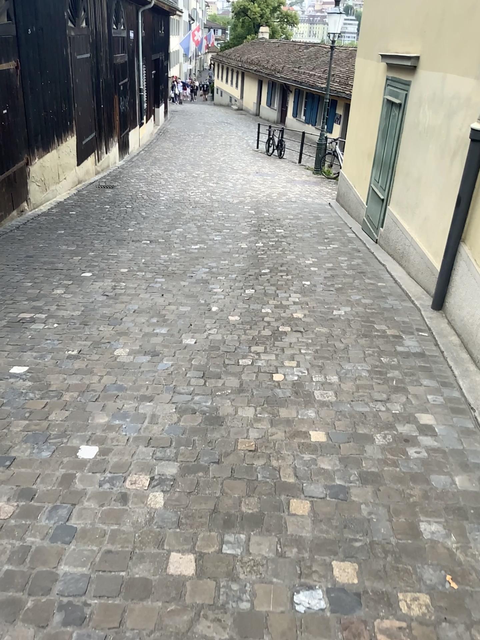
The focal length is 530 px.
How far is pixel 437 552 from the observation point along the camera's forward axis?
6.09ft

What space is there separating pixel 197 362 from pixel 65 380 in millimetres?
786

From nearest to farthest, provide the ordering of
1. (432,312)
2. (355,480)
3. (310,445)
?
(355,480), (310,445), (432,312)

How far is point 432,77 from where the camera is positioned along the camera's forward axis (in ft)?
15.9

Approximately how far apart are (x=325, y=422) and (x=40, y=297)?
282 cm

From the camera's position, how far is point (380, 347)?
142 inches

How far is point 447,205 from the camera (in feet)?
14.5

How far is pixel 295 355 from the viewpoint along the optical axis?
11.3 feet

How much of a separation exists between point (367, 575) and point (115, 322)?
265 centimetres

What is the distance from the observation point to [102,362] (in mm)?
3242

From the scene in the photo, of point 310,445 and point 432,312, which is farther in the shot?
point 432,312

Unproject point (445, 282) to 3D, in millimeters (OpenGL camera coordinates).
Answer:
(1639, 243, -4234)

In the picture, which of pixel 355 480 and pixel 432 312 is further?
pixel 432 312

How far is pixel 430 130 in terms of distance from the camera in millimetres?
4844

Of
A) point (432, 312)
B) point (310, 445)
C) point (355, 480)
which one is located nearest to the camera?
point (355, 480)

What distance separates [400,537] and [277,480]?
1.74 feet

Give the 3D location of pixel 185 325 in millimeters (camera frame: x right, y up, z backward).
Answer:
(-394, -88, -3885)

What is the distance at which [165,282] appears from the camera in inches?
191

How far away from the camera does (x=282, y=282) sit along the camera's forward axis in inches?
195

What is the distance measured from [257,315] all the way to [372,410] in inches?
59.9

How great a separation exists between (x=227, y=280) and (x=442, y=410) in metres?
2.61

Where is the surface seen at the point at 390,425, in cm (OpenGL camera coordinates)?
(75, -56, -265)
